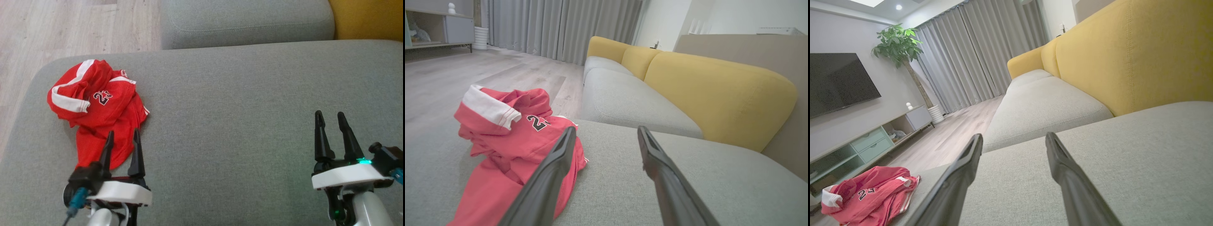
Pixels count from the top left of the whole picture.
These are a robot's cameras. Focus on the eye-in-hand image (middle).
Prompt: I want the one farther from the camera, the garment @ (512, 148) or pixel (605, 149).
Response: pixel (605, 149)

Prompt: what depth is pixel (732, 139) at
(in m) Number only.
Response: 0.70

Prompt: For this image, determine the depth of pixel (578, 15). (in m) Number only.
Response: 3.12

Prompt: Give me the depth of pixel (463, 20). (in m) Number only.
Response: 1.91

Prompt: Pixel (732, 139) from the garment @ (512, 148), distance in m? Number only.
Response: 0.87

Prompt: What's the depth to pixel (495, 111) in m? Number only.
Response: 0.18

